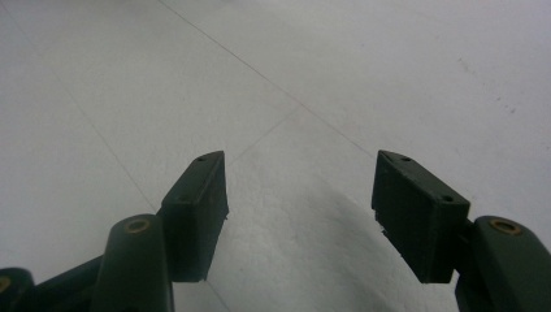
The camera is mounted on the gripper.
Of pixel (308, 221) and pixel (116, 86), the camera is farther from pixel (116, 86).
distance from pixel (116, 86) to pixel (467, 29) is roughly 22.6cm
From where the picture was taken, pixel (100, 165) is about 15.0cm away.
The scene depth at pixel (130, 115) is 16.5cm.
Pixel (467, 29) appears at a camera distance of 17.9cm.
The range from the camera to pixel (241, 220) is 13.0cm.
Pixel (450, 105) is at a depth of 15.2cm.
